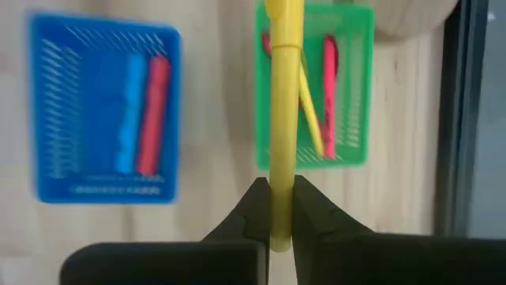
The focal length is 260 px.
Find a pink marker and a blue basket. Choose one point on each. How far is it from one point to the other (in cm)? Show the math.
Pink marker: pixel (330, 51), depth: about 27.7 cm
Blue basket: pixel (81, 47), depth: about 24.3 cm
Difference across the image: about 25.0 cm
Depth difference = 27.7 - 24.3 = 3.4 cm
Distance = sqrt(difference across the image^2 + depth difference^2) = sqrt(25.0^2 + 3.4^2) = 25.2 cm
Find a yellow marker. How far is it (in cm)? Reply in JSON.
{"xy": [283, 36], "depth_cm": 8.4}
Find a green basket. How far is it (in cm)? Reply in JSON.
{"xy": [345, 20], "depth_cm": 25.2}
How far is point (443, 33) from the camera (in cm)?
31.2
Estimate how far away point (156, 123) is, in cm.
25.9
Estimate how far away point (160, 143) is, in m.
0.269
